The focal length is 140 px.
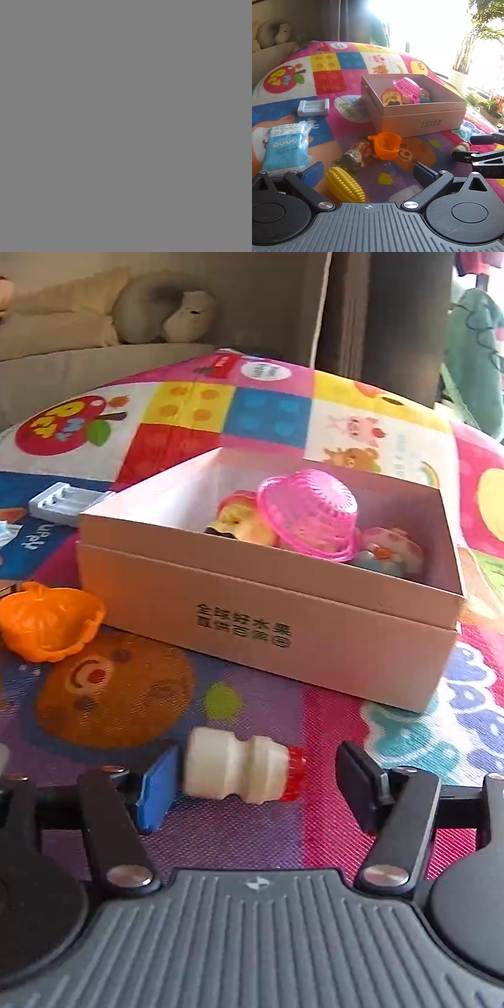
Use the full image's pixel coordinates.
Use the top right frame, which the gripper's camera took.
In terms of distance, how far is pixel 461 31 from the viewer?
1.355 m

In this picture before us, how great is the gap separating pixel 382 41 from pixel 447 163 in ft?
4.993

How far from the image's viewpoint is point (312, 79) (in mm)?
400

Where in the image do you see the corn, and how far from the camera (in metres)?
(345, 184), 0.153 metres

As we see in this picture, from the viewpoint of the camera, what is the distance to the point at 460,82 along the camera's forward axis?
1.522 m

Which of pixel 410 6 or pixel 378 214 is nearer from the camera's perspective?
pixel 378 214

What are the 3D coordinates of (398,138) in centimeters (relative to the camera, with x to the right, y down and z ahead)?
(3.3, 2.0, 22.7)

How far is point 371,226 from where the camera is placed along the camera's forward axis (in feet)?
0.155

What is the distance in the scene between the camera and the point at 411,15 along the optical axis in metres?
2.185

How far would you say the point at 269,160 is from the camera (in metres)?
0.153

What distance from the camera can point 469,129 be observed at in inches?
12.06

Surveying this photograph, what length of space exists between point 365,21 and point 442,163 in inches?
48.28

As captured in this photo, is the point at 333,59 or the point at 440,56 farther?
the point at 440,56

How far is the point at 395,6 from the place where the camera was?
229.6 centimetres

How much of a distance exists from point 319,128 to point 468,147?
29.3 cm

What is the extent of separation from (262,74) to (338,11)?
713 mm

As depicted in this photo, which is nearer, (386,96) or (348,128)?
(348,128)

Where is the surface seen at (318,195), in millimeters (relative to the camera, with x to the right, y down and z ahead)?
(-31, 37, 67)
